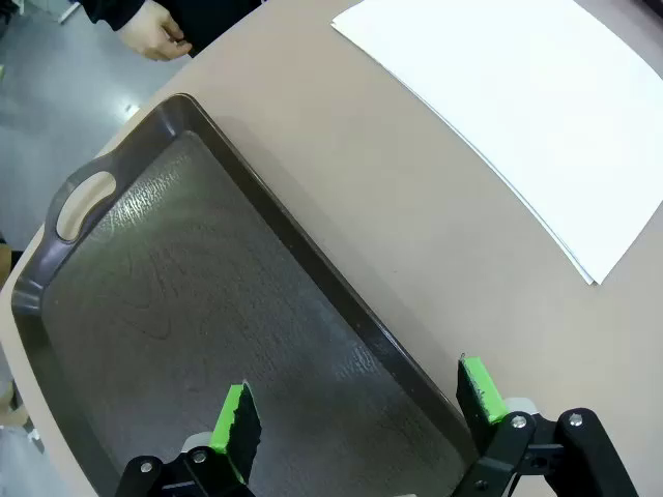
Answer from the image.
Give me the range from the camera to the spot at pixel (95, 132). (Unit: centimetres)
147.0
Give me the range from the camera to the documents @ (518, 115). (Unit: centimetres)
23.9
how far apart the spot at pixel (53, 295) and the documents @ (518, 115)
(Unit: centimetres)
42.9
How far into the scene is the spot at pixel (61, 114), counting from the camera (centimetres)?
155.9
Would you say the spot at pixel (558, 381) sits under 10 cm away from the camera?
No.
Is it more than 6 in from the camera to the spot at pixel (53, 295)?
Yes.
